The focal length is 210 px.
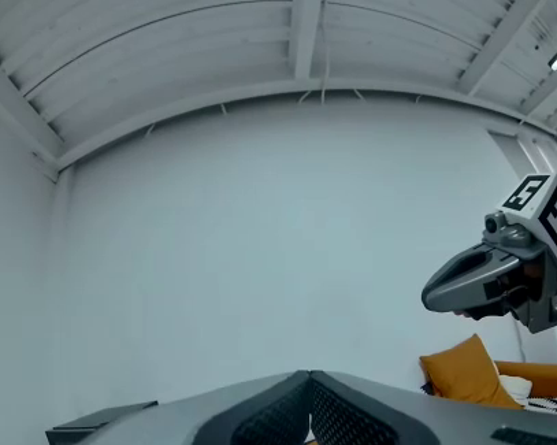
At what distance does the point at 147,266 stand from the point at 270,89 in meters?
1.346

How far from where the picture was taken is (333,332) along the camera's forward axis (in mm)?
822

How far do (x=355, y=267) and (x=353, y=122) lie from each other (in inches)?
43.56

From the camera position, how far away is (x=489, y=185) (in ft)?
4.109

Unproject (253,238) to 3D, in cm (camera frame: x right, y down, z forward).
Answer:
(-12.5, 8.0, 104.8)

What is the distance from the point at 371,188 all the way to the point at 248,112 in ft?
3.343

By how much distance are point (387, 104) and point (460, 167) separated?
80.4 cm

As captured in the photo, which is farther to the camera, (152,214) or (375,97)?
(375,97)

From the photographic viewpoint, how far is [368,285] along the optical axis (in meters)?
0.918

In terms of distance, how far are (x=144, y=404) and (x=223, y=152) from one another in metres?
1.438

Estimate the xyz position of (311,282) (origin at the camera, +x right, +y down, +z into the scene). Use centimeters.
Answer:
(15.3, 28.2, 93.6)

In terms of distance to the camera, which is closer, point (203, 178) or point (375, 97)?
point (203, 178)

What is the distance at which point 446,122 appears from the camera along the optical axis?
5.134 ft

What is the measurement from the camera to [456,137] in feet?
4.853

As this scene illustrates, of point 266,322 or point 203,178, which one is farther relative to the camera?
point 203,178

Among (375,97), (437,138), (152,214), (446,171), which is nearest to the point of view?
(152,214)

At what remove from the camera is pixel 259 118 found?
146.5 cm

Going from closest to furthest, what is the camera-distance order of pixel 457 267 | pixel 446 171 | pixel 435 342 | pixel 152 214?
pixel 457 267, pixel 435 342, pixel 152 214, pixel 446 171

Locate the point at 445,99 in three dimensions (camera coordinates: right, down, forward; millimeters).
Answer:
(1716, -1461, 1752)

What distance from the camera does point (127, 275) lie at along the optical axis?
3.195 feet

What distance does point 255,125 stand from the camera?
143.1 cm

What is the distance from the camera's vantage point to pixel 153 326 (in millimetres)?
856

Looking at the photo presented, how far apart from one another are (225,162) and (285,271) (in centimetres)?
77.0
